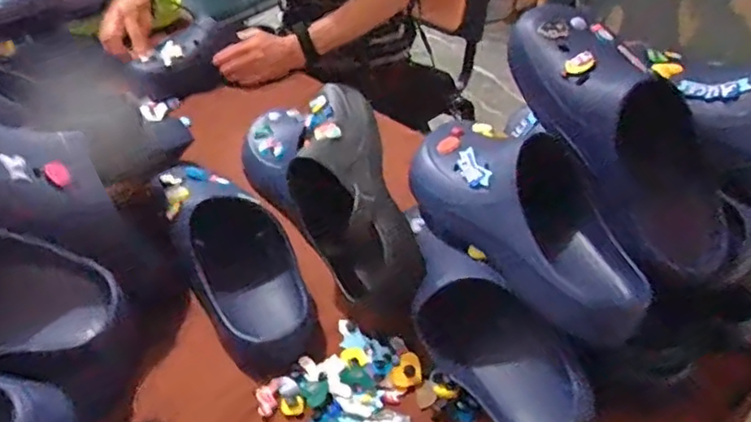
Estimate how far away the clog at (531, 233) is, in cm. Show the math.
Endpoints: (428, 134), (651, 303)
Real span ≈ 26.8 cm
Span in the image = √((651 − 428)² + (303 − 134)²) = 280 px
Focal length ≈ 600 px
Depth = focal length × real span / span in the image = 600 × 26.8 / 280 = 57.4 cm
